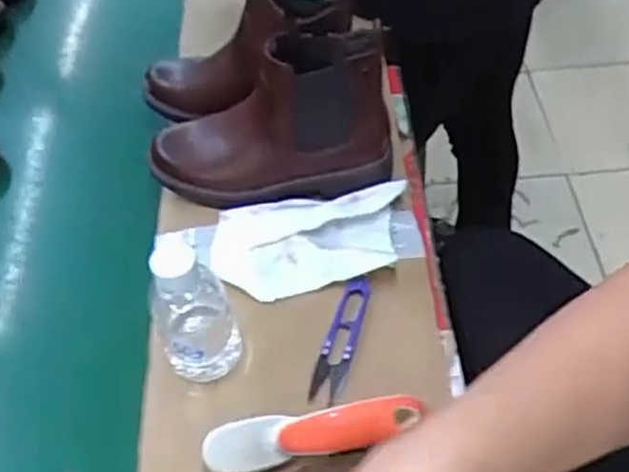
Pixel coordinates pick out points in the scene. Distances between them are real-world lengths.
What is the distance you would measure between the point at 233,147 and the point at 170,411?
24.2 centimetres

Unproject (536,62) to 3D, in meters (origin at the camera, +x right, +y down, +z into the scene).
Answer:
(0.540, -0.422, 1.778)

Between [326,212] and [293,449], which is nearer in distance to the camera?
[293,449]

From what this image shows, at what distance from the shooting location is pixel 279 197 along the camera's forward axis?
0.695 metres

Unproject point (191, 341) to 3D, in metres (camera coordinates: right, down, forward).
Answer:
(-0.093, 0.080, 0.553)

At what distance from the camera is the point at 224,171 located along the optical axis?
685 millimetres

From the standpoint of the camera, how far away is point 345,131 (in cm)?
65.4

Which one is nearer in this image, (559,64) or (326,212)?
(326,212)

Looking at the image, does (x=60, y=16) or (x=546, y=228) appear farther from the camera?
(x=546, y=228)

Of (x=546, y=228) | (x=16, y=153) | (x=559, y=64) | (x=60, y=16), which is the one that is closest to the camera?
(x=16, y=153)

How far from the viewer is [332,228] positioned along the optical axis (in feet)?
2.191

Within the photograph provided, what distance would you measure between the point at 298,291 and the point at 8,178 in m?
0.399

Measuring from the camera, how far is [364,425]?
54.3 cm

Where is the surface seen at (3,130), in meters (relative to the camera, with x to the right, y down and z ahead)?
(-0.366, -0.124, 0.858)

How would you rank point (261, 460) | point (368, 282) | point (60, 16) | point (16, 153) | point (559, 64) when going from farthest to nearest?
point (559, 64), point (60, 16), point (16, 153), point (368, 282), point (261, 460)

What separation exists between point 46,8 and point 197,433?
772mm

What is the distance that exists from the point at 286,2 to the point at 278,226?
234 mm

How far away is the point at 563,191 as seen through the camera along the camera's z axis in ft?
5.305

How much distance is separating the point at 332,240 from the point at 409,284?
3.18 inches

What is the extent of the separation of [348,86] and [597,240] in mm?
1040

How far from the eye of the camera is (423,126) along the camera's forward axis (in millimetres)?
1090

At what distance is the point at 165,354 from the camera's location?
0.583 meters

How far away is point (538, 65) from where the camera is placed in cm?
179.9
